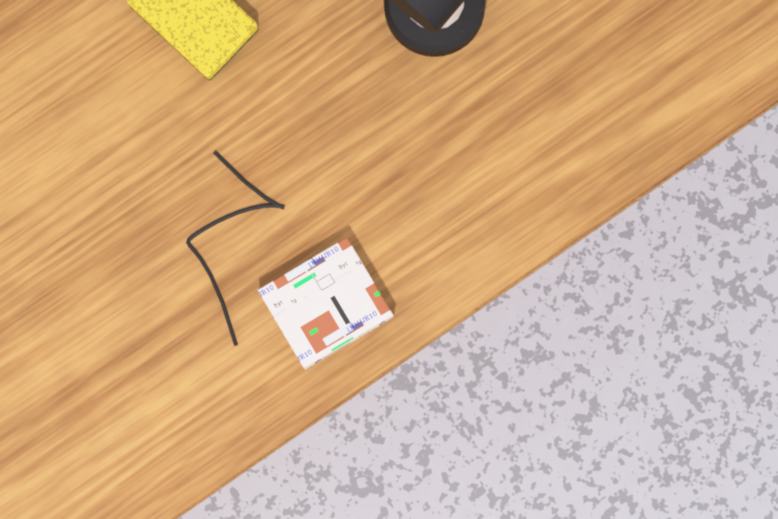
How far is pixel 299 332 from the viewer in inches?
99.56

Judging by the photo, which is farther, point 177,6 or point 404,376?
point 404,376

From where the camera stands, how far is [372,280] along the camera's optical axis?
2.532 metres

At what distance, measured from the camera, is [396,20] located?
254.3 cm

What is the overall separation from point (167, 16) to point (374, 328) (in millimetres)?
301

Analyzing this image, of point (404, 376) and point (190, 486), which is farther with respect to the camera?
point (404, 376)

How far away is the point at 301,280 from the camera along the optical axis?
2.532 metres

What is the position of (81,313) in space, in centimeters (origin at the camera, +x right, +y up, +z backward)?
(-24.9, -4.4, -256.2)

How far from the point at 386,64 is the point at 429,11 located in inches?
7.23

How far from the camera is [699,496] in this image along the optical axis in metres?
3.278

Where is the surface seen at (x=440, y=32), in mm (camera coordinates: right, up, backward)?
(41, 182, -2541)

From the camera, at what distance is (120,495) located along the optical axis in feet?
8.360

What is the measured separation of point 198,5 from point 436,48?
0.195 meters

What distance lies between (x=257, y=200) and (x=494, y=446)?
0.788 m

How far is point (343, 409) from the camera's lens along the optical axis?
329.2cm

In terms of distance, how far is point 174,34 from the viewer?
255.5 cm
